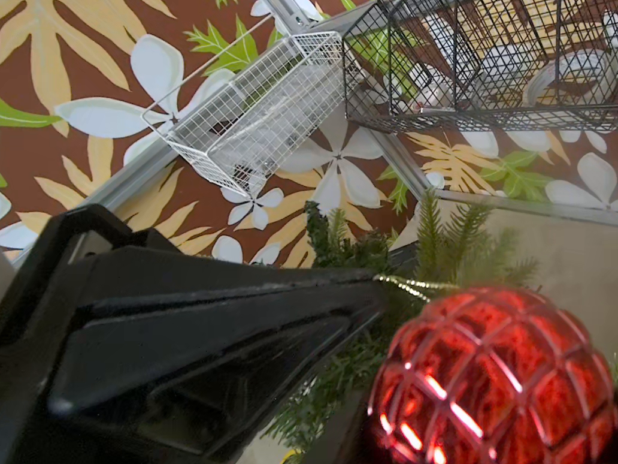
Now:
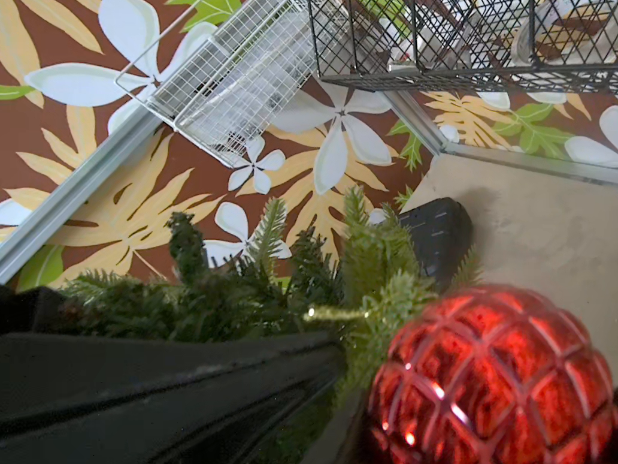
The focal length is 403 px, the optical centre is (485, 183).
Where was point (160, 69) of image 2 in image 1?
[179, 107]
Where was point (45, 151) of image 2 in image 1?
[61, 177]
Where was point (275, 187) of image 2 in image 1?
[271, 224]
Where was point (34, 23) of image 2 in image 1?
[72, 60]
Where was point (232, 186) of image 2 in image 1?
[232, 220]
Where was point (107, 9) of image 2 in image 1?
[139, 52]
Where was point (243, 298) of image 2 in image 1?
moved
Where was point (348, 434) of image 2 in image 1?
on the gripper
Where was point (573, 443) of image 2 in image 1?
on the gripper
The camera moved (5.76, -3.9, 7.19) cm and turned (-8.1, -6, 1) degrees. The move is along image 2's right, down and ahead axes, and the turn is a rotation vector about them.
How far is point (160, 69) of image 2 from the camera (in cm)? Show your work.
Match in image 1: (179, 107)
Lens distortion: small, but non-square pixels can throw off triangulation
Depth by eye ≈ 58.4 cm
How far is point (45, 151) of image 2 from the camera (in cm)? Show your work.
Match in image 1: (61, 177)
Lens distortion: small
Corrected for the turn = (61, 177) rotated by (8.1, 6, -1) degrees = (137, 129)
Disparity in x = 137 − 45 = 92 px
Pixels from centre = 137 − 485 = -348 px
Depth = (focal length × move right − pixels from centre × move ahead) ÷ disparity = (403 × 5.76 − (-348) × 7.19) ÷ 92 = (2321.28 − (-2502.12)) ÷ 92 = 4823.4 ÷ 92 = 52.4 cm
